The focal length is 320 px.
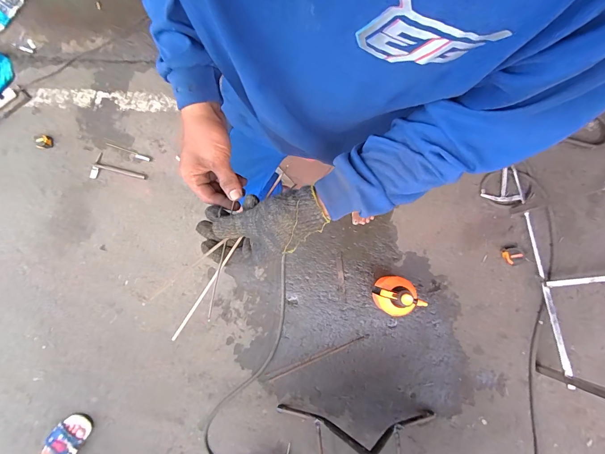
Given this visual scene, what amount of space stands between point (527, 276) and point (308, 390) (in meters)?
0.923

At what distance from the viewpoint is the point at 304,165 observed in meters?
1.302

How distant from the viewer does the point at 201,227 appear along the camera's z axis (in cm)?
38.9

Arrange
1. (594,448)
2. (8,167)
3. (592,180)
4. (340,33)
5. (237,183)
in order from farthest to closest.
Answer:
1. (8,167)
2. (592,180)
3. (594,448)
4. (237,183)
5. (340,33)

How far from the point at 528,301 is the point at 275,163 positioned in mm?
1091

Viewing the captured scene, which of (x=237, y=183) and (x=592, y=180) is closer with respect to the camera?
(x=237, y=183)

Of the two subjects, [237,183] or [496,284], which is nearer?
[237,183]

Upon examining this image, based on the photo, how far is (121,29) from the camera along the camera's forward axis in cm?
152.9

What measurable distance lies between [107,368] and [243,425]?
1.870ft

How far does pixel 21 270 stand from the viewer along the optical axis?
131.9cm

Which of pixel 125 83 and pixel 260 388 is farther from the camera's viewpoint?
pixel 125 83

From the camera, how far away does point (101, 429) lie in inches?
47.06

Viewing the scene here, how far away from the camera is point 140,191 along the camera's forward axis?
4.533 ft

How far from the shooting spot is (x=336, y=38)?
230 millimetres

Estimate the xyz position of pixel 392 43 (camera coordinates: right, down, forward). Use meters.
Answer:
(0.060, -0.123, 0.215)

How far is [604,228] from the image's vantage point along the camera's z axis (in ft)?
3.833

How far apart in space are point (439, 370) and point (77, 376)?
138.8 cm

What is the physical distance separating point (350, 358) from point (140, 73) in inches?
60.11

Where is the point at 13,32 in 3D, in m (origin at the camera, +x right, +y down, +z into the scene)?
(-1.376, -0.927, 1.526)

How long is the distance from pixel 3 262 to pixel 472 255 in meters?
1.900

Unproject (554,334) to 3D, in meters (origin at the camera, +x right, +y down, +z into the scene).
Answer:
(0.887, 0.379, 1.128)

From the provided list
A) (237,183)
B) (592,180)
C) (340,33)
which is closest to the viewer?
(340,33)

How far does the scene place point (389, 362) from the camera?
120.6cm
